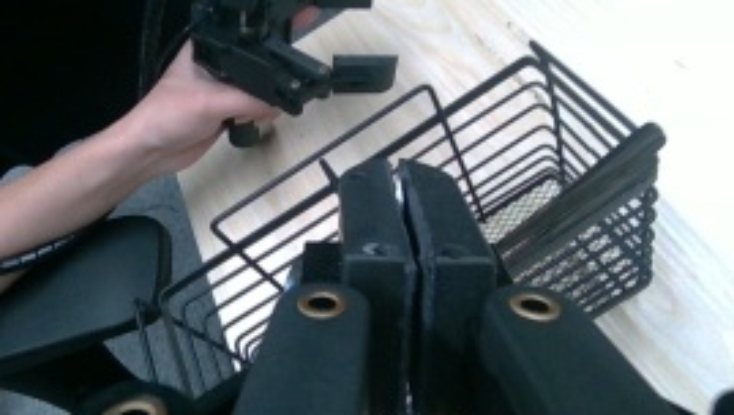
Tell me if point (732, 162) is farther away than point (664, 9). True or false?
False
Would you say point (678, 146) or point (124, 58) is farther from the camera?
Point (124, 58)
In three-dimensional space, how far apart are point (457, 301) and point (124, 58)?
Approximately 48.3 inches
